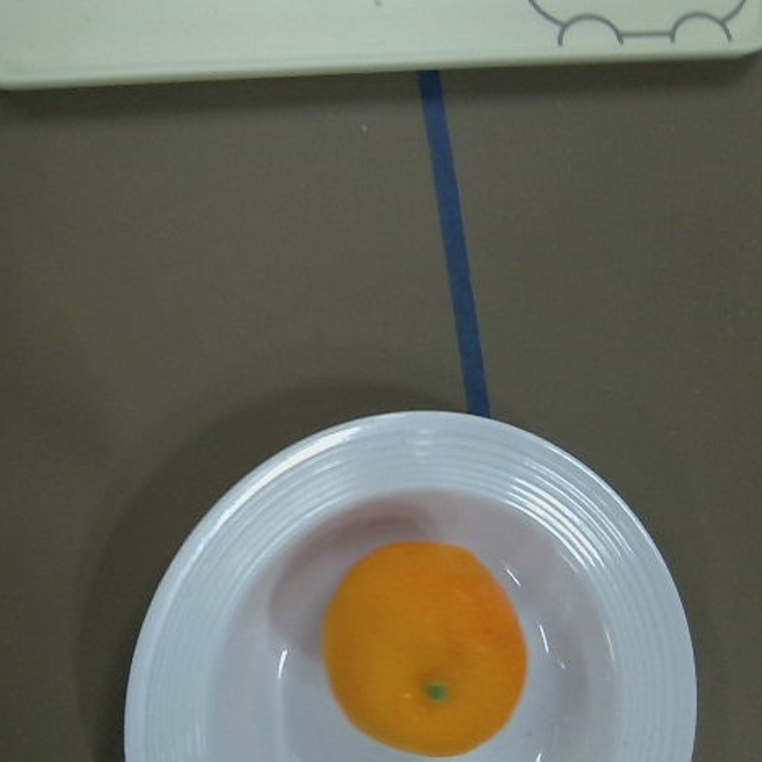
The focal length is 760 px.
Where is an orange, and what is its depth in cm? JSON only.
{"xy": [423, 635], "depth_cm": 26.4}
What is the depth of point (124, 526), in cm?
30.2
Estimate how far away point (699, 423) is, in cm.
34.2
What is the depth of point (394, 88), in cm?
32.3
